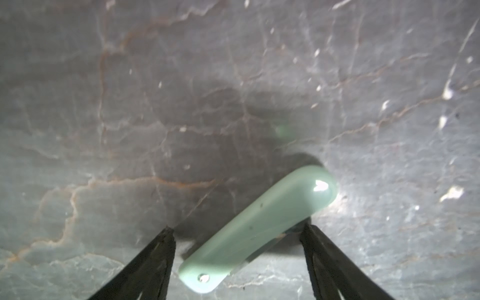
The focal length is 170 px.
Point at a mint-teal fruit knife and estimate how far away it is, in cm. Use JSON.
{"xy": [304, 193], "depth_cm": 8.1}
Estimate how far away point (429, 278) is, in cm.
10.1
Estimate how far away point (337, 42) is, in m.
0.074
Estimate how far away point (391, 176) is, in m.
0.088
